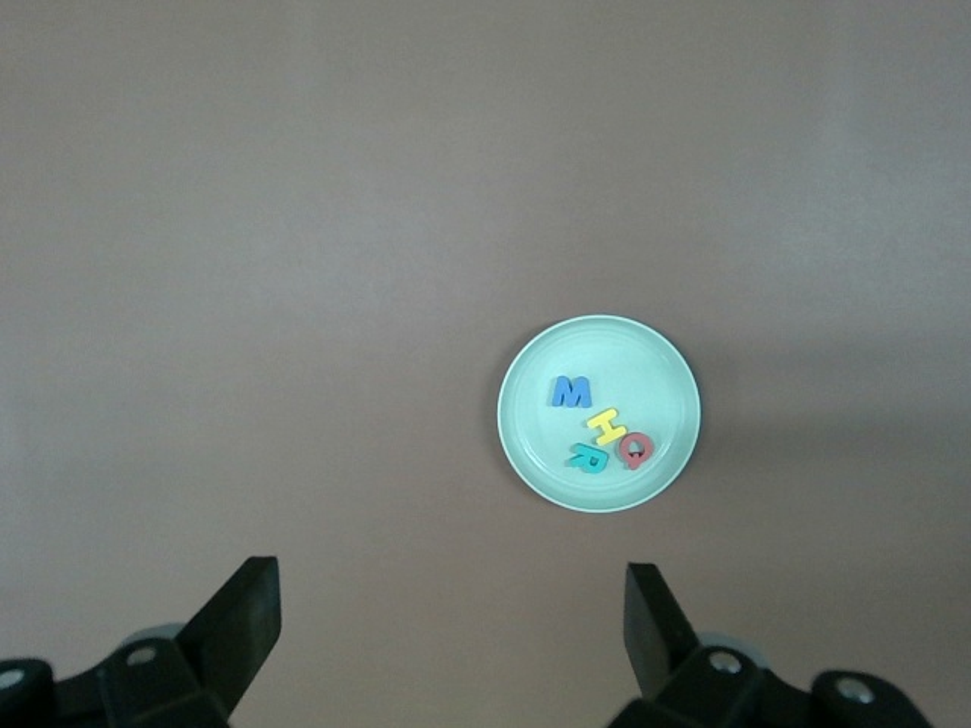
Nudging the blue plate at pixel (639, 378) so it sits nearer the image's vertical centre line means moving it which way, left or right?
left
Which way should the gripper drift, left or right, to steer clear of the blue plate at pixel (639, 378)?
left
